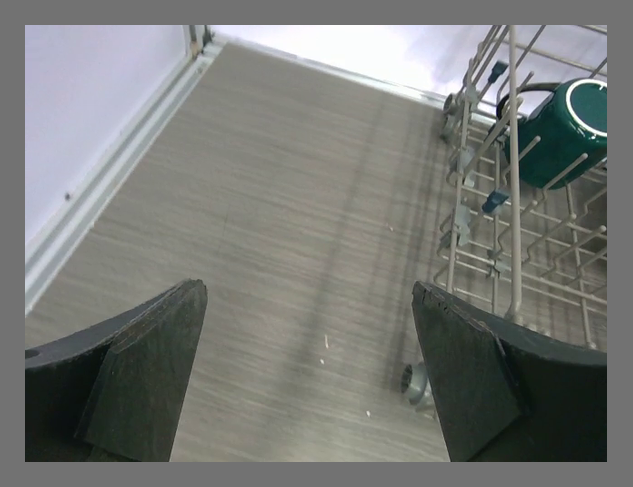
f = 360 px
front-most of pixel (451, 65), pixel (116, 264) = pixel (116, 264)
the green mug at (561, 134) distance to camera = 344 millimeters
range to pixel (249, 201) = 373 millimeters
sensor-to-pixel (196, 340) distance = 140 millimeters
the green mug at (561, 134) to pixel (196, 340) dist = 381 millimeters
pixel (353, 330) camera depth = 322 millimeters
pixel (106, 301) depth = 300 millimeters
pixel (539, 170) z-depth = 387 millimeters
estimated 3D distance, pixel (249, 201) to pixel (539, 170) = 316 millimeters
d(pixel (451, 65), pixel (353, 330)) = 391 millimeters
